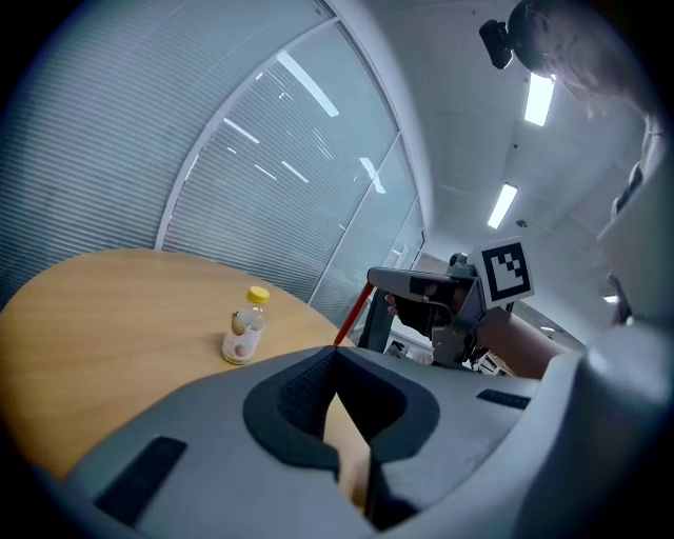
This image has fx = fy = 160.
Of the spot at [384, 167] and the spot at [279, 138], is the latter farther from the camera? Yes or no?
no
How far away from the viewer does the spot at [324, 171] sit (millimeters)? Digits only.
929
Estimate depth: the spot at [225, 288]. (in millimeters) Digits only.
535
